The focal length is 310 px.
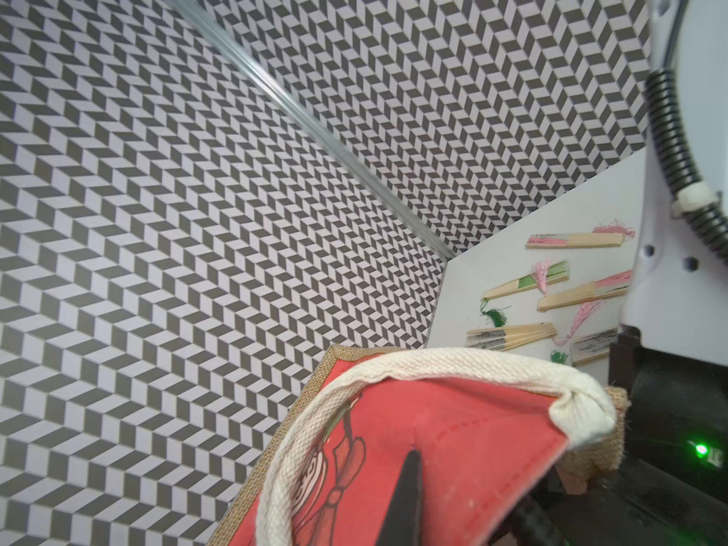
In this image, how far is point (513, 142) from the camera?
645 mm

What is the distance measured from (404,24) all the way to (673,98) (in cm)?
60.4

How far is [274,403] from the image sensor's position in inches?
22.12

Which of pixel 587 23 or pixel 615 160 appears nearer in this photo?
pixel 587 23

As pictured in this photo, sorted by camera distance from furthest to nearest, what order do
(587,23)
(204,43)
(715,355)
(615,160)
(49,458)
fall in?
(204,43), (615,160), (587,23), (49,458), (715,355)

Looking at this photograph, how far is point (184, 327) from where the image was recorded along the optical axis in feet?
1.760

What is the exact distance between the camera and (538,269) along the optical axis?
1.832 feet

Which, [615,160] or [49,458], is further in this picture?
[615,160]

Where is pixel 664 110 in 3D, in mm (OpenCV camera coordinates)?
(121, -62, 109)

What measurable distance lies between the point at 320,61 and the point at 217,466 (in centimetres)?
74.4

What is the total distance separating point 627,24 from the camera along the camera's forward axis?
17.65 inches

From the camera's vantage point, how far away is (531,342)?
0.480m

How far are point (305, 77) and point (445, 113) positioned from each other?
32.4 cm

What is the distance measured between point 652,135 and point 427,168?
692 mm

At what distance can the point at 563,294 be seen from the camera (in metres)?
0.474

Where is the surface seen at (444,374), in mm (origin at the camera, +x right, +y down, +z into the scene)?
(31, 36, 110)

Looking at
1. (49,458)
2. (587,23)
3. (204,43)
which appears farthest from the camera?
(204,43)

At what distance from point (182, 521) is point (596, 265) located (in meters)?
0.719

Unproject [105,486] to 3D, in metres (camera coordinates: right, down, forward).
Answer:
(-0.325, 0.256, 0.431)

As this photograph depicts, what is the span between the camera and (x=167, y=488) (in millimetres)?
456

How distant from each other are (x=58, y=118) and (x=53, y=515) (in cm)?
50.1

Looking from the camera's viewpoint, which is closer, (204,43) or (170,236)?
(170,236)

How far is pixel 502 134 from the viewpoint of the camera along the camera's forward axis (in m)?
0.644
